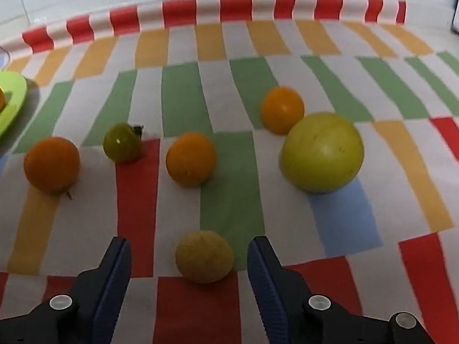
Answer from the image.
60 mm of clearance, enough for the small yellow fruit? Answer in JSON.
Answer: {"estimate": true}
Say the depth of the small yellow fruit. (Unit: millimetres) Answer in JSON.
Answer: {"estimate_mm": 143}
